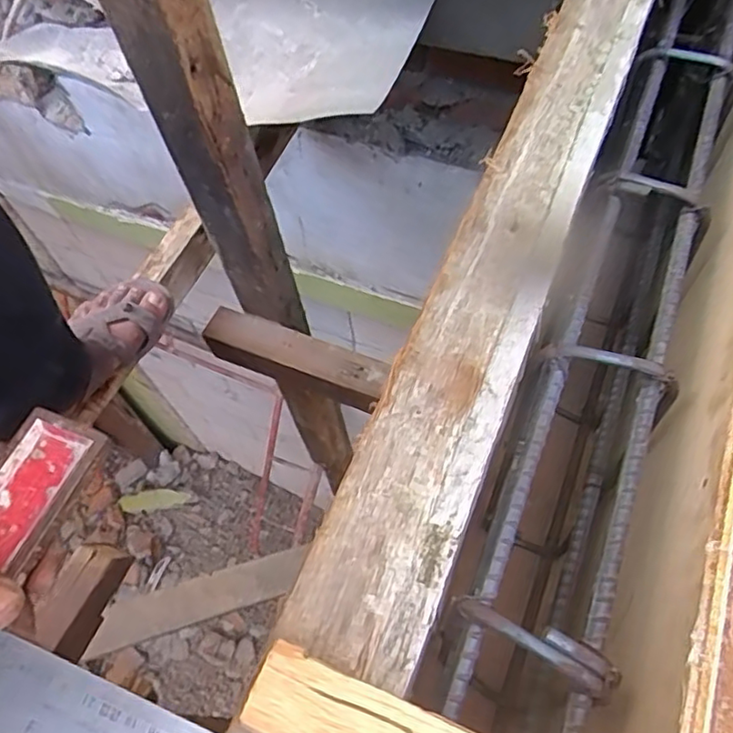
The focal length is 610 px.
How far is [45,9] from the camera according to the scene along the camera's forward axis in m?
1.01

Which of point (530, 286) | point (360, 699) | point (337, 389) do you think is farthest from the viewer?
point (337, 389)

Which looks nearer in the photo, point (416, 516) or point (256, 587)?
point (416, 516)

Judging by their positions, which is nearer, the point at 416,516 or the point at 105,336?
the point at 416,516

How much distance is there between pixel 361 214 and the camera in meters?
1.08

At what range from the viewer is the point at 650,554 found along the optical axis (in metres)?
0.32

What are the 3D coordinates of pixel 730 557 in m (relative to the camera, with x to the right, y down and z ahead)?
(0.151, 0.079, 0.255)

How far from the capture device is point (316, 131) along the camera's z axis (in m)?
0.96

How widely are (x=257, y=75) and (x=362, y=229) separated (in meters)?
0.46

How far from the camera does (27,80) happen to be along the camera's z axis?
3.907 feet

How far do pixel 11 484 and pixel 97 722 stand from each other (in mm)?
110

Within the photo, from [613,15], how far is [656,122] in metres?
0.42

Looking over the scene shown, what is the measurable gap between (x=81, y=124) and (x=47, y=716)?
4.000 ft

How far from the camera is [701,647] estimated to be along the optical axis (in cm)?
24.0

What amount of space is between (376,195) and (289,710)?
90.0cm

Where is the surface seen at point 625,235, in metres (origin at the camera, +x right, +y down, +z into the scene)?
(0.340, -0.173, 0.807)

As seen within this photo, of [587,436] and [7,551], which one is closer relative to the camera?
[7,551]

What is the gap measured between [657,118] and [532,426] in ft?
2.04

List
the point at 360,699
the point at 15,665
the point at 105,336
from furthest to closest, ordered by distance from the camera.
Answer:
the point at 105,336 > the point at 15,665 > the point at 360,699

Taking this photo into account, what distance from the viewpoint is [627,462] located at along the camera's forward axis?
0.34 m

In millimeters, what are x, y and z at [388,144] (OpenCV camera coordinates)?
(33, -333, 920)

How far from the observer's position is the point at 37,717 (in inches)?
9.25

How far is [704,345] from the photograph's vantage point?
0.37 metres
